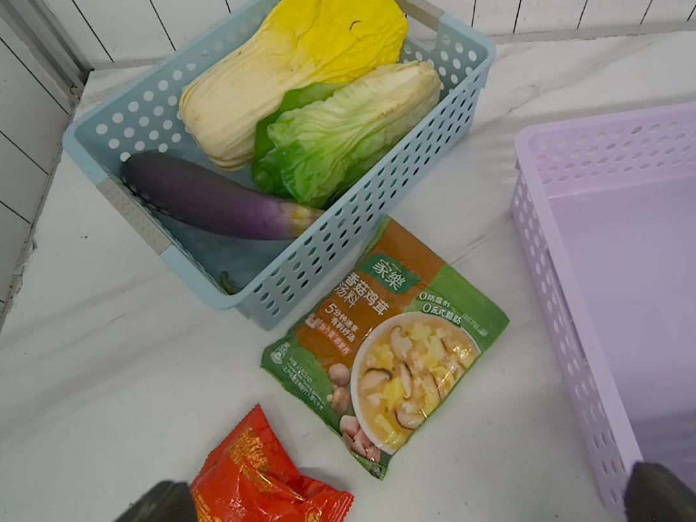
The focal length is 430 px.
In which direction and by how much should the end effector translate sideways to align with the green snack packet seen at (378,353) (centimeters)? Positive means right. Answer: -0.5
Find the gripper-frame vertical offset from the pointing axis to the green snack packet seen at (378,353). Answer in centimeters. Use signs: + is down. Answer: 12.2
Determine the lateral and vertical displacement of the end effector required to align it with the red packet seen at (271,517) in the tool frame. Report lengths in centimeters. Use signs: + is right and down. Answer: [-7.2, 17.4]
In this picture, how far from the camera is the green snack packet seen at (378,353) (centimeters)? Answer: 32.2
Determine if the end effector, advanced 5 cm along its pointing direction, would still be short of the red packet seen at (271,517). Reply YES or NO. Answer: YES
